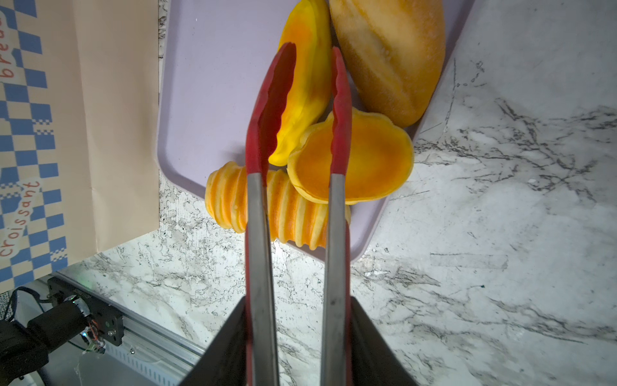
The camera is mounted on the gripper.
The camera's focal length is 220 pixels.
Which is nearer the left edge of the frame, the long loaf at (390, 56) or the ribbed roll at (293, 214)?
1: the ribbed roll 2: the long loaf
1

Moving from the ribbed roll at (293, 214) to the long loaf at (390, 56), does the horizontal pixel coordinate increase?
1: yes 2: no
1

